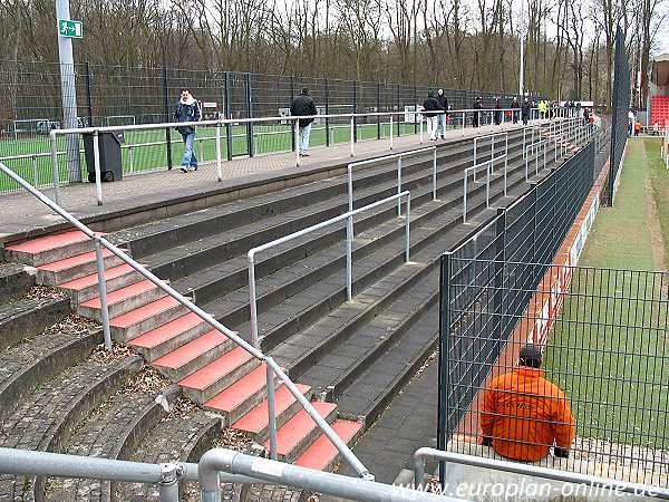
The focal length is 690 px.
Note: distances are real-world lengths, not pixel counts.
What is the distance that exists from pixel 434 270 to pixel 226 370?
15.3ft

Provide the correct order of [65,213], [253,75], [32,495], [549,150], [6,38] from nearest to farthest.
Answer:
[32,495] → [65,213] → [253,75] → [549,150] → [6,38]

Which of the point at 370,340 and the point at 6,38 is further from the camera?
the point at 6,38

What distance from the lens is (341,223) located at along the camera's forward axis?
8.66 m

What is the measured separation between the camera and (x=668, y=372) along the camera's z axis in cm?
590

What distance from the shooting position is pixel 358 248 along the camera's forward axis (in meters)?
8.84

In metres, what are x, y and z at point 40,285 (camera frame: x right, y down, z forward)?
(-2.38, 0.28, 5.59)

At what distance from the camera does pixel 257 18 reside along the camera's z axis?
44344 millimetres

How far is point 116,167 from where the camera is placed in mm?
10094

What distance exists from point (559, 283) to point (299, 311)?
2.51 metres

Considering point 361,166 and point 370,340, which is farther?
point 361,166

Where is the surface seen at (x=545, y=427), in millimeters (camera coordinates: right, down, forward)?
(1373, 1148, 4480)

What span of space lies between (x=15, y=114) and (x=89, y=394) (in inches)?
238

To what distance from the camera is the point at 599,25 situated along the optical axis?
63219 mm

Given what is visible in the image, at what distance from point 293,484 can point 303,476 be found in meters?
0.03

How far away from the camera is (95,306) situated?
5508 millimetres

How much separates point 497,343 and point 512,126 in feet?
88.8

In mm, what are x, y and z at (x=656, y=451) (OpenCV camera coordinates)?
(2373, 1476, 5086)

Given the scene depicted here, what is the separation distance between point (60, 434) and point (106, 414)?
521 mm

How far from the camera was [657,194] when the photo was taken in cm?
2178

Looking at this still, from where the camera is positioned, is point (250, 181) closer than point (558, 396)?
No

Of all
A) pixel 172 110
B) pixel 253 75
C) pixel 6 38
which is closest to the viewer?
pixel 172 110

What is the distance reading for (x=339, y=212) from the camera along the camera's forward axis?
976 centimetres
